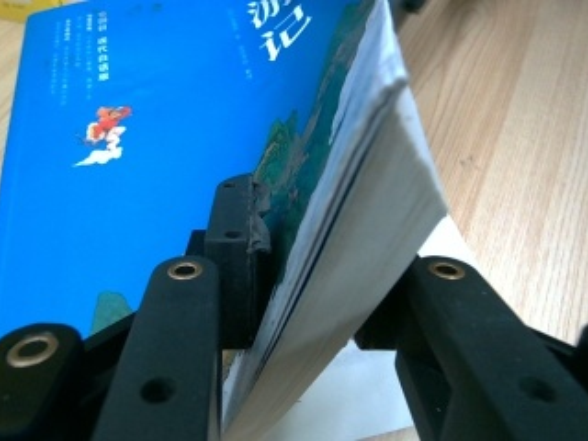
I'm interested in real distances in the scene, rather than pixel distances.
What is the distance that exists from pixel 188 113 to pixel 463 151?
5.03 inches

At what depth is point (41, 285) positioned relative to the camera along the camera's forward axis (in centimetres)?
12.4

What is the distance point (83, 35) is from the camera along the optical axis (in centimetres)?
19.8

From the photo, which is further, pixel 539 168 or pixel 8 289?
pixel 539 168

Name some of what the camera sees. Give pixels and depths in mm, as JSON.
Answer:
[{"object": "blue book", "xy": [153, 120], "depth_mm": 166}]

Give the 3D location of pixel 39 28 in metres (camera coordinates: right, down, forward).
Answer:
(-0.137, -0.104, 0.203)

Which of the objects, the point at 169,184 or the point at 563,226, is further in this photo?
the point at 563,226

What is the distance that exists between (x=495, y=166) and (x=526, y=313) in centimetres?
6.9

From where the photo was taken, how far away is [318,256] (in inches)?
2.61

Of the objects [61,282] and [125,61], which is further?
[125,61]

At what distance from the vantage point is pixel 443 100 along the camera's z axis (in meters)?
0.210

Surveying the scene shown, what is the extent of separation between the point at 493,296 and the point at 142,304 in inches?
2.36

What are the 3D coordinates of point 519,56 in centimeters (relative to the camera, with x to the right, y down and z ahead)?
(12.2, -9.0, 22.6)

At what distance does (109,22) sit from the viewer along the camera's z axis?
0.663 feet

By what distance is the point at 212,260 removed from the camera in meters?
0.079

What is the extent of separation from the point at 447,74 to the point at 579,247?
0.109 meters

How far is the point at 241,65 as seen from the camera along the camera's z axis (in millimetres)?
178

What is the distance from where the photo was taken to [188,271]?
76 millimetres
